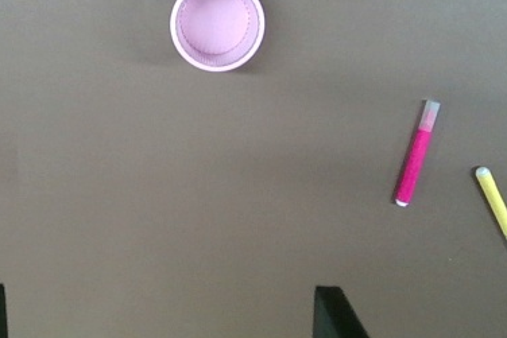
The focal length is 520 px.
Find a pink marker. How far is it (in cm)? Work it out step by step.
Location: (429, 115)
Edges: (402, 205), (433, 101)
Size in the image = sqrt((433 - 402)^2 + (205 - 101)^2) = 109 px
True size ≈ 13.0 cm
Depth = focal length * true size / size in the image = 520 * 13.0 / 109 = 62.0 cm
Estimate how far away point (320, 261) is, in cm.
66.3
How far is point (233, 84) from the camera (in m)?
0.61
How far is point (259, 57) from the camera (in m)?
0.60
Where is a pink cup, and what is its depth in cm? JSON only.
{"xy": [217, 15], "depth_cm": 58.7}
